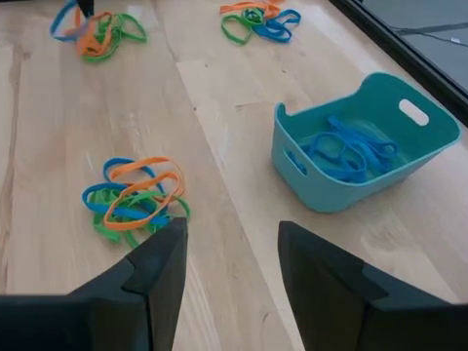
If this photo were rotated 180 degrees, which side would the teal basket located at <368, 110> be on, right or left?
Left
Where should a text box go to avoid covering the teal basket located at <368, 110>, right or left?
Left
